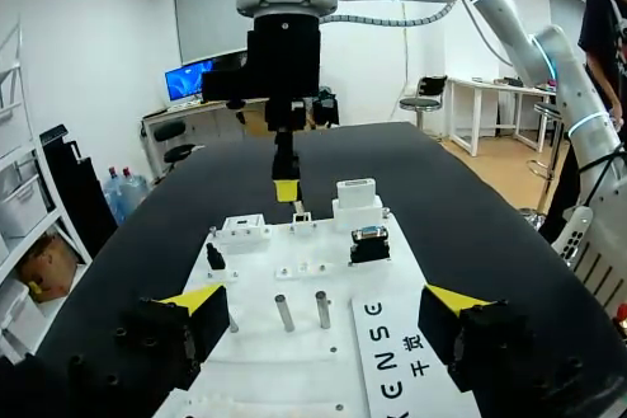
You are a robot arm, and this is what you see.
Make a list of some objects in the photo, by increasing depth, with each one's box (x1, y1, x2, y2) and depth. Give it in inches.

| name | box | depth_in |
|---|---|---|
| metal peg | [315, 291, 331, 329] | 7.3 |
| metal peg | [275, 295, 294, 333] | 7.3 |
| black connector | [207, 243, 226, 271] | 10.1 |
| black stool | [399, 76, 447, 131] | 74.5 |
| white desk | [447, 78, 555, 156] | 77.0 |
| computer monitor | [165, 60, 213, 102] | 100.1 |
| white desk | [141, 99, 265, 178] | 110.3 |

